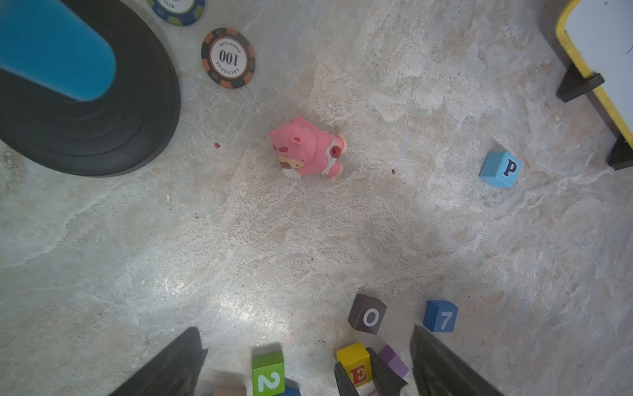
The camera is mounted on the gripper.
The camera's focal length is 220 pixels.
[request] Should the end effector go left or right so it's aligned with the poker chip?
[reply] Left.
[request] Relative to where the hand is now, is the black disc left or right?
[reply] Left.
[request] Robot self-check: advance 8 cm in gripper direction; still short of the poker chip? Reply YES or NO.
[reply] YES.
